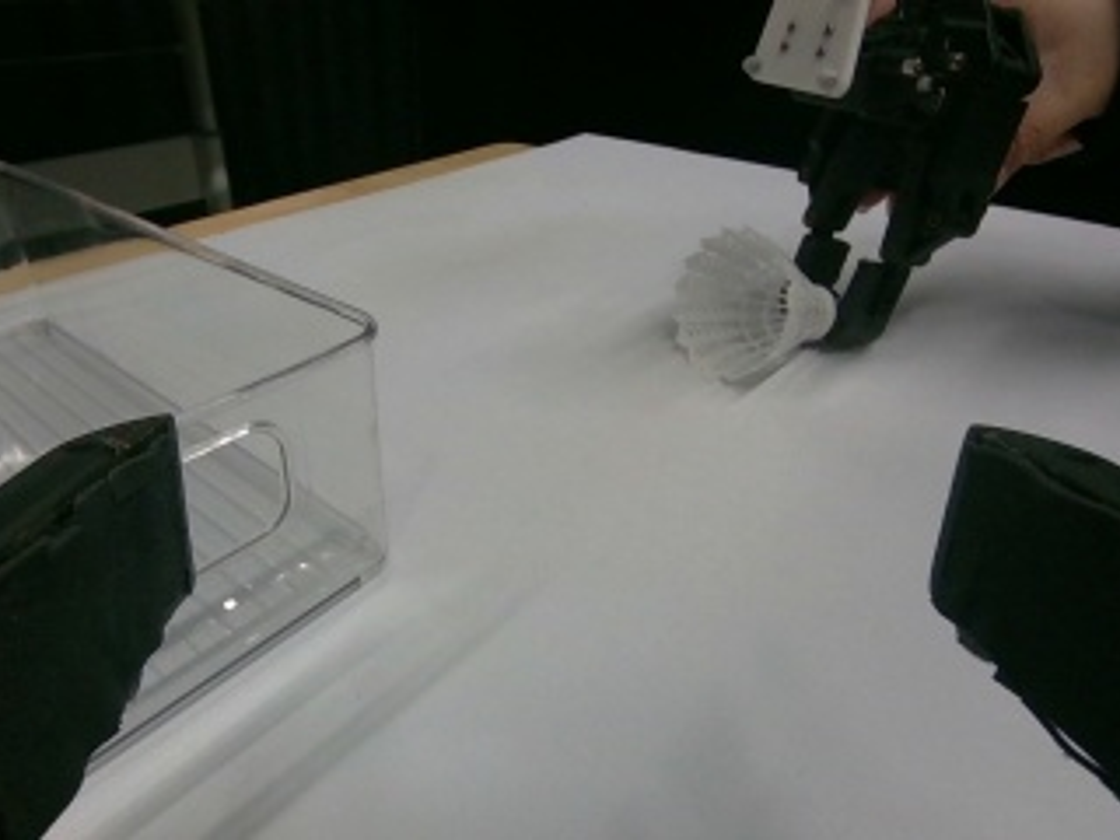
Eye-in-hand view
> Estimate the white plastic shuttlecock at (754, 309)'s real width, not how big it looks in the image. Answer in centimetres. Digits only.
5.9
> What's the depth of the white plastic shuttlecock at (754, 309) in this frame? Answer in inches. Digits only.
13.2
